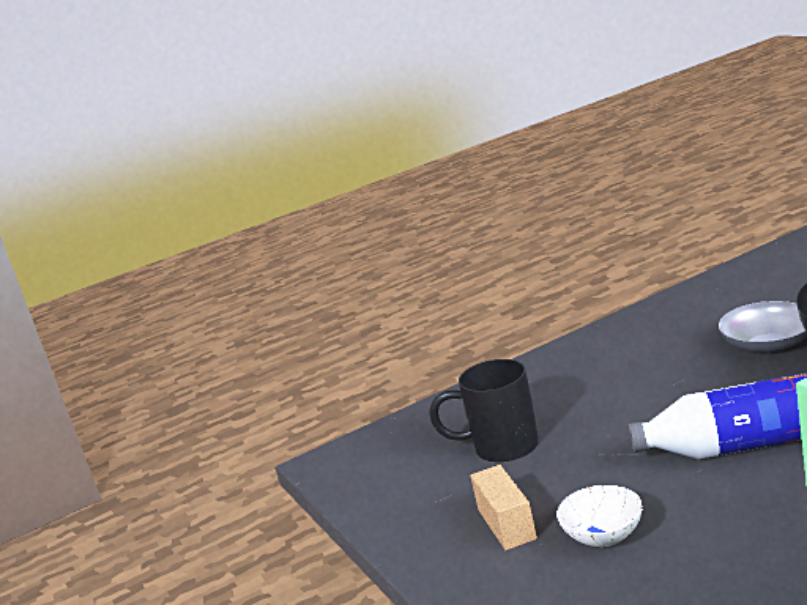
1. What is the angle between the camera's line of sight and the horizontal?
~21°
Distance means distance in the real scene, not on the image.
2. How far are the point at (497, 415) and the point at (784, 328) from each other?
~16.0 in
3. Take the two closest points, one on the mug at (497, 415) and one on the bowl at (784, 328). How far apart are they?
~10.3 in
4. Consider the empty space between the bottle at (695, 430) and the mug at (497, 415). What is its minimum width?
~4.5 in
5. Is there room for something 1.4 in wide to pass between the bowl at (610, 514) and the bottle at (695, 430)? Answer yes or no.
yes
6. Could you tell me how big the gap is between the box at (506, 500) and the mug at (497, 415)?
~3.0 in
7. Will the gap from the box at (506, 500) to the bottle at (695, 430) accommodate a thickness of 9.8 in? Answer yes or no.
no
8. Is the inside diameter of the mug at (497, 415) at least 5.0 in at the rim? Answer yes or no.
no
